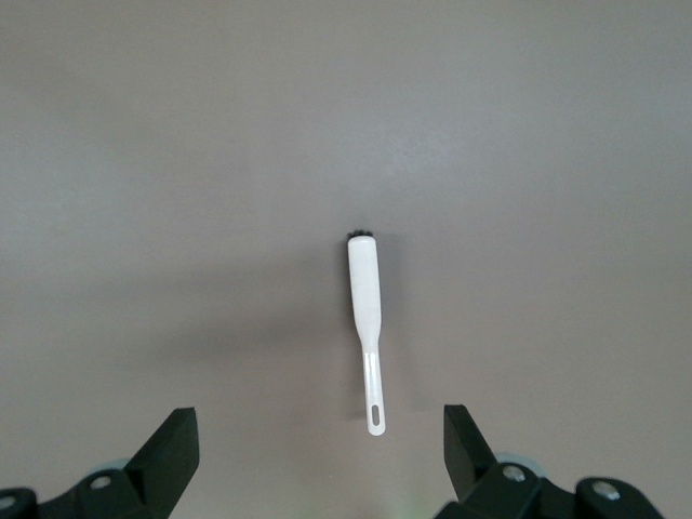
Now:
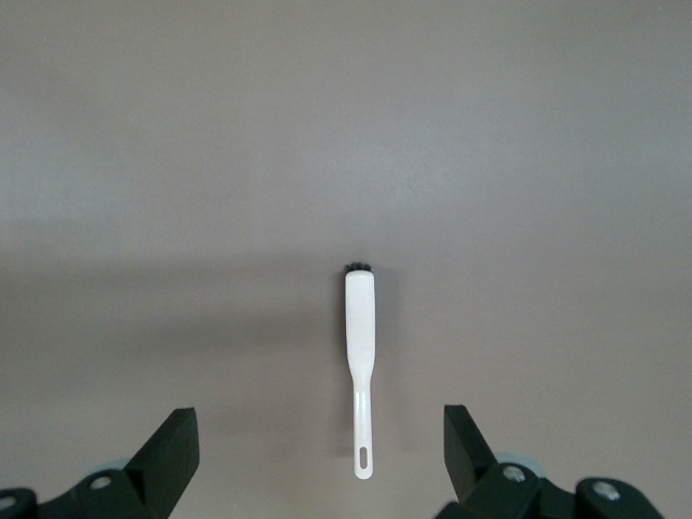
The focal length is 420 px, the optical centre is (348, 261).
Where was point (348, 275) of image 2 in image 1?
[351, 241]
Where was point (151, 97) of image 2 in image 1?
[151, 81]
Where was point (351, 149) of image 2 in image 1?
[347, 119]
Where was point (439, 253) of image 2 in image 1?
[438, 216]
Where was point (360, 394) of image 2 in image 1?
[369, 355]
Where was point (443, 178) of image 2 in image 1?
[438, 143]
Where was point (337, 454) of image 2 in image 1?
[350, 417]
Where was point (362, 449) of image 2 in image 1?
[374, 407]
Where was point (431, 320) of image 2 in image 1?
[434, 282]
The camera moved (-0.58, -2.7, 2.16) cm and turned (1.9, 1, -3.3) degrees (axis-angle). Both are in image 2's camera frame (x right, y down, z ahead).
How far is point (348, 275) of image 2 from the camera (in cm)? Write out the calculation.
Match in image 1: (351, 241)
Lens distortion: small
Without the rotation = (351, 241) rotated by (-1.9, -1, 3.3) degrees = (344, 255)
Disparity in y = 255 - 275 = -20 px
Pixels from centre = 255 - 261 = -6 px
Depth = (focal length * move down - pixels from centre * move ahead) / disparity = (420 * (-2.7) - (-6) * 2.16) / (-20) = (-1134 - (-12.96)) / (-20) = -1121.04 / (-20) = 56.1 cm
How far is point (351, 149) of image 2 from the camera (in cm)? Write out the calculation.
Match in image 1: (347, 119)
Lens distortion: small
Without the rotation = (347, 119) rotated by (-1.9, -1, 3.3) degrees = (347, 134)
Disparity in y = 134 - 149 = -15 px
Pixels from centre = 134 - 261 = -127 px
Depth = (focal length * move down - pixels from centre * move ahead) / disparity = (420 * (-2.7) - (-127) * 2.16) / (-15) = (-1134 - (-274.32)) / (-15) = -859.68 / (-15) = 57.3 cm
